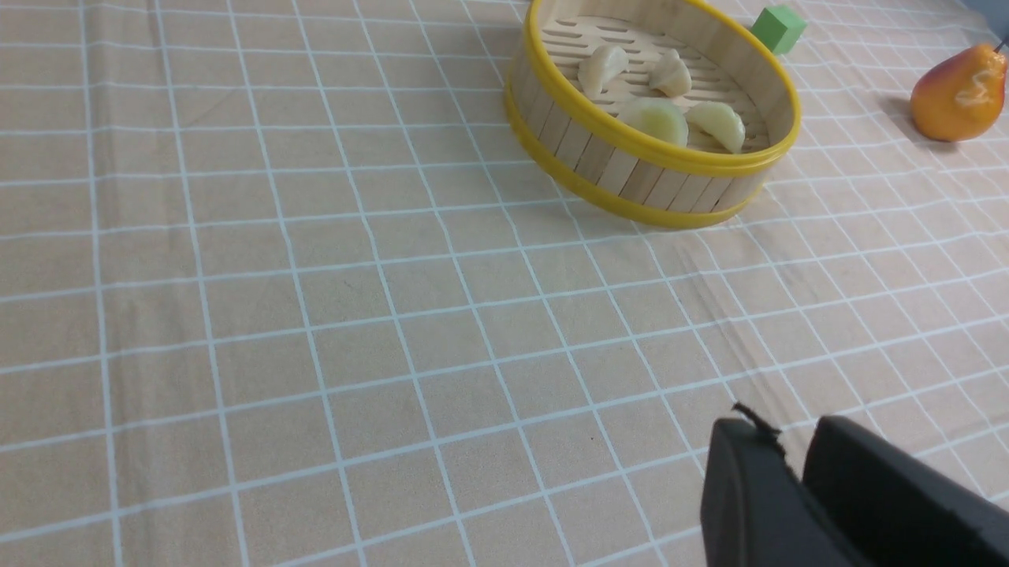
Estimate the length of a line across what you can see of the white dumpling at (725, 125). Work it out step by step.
True span ~ 4.7 cm
Edge pixels: (696, 104), (744, 139)
Span in pixels = sqrt((744 - 696)**2 + (139 - 104)**2) = 59 px
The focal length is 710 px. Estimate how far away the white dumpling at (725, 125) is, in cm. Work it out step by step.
Depth = focal length * true span / span in pixels = 710 * 4.7 / 59 = 56.6 cm
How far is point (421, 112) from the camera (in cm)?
54.1
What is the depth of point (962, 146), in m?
0.812
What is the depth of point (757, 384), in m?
0.474
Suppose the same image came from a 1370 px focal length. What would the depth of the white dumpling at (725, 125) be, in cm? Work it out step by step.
Depth = focal length * true span / span in pixels = 1370 * 4.7 / 59 = 109.1 cm
